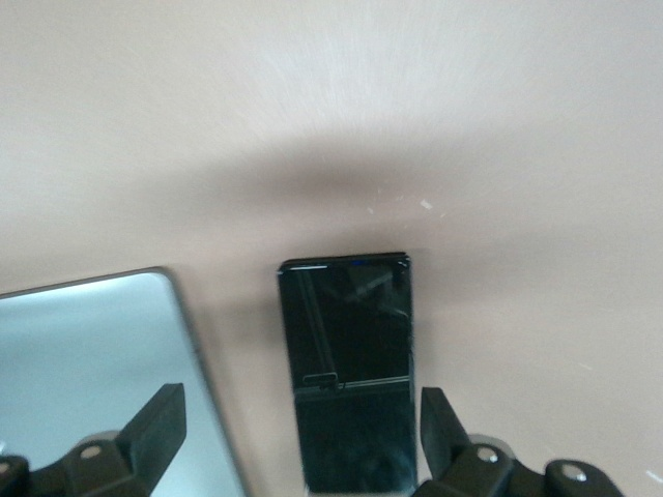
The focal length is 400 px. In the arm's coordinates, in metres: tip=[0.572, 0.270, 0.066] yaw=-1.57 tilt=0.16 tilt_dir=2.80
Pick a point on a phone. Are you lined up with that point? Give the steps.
Phone: at (346, 305)
Going straight down, the gripper lands at: (319, 328)
Gap right in the picture ≈ 0.015 m
Gap up in the picture ≈ 0.013 m
Picture right, in the arm's axes = (cos(yaw), sin(yaw)) = (cos(-1.57), sin(-1.57)) = (0.001, -1.000)
Picture up, in the arm's axes = (-sin(yaw), cos(yaw)) = (1.000, 0.001)
Move = gap right × picture right + gap up × picture up = 0.015 × (0.001, -1.000) + 0.013 × (1.000, 0.001) = (0.013, -0.015) m
Target = tip + move = (0.572, 0.270) + (0.013, -0.015) = (0.585, 0.255) m
Length of the move = √(0.013² + (-0.015)²) = 0.01985 m
Lined up (within 0.02 m)? 0.01985 < 0.02, so yes
